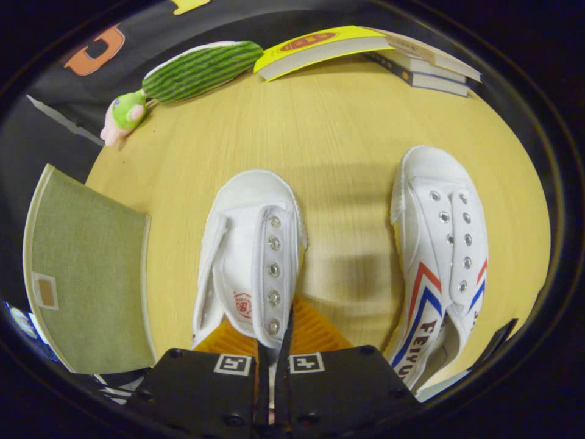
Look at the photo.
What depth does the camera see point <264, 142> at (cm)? 21.9cm or so.
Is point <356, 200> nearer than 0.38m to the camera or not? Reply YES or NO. YES
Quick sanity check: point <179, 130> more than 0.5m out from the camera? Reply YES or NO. NO
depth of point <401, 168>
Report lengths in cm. The depth is 14.5cm.
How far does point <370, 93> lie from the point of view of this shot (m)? Estimated at 0.225m.
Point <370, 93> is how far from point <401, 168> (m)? 0.194m or so.
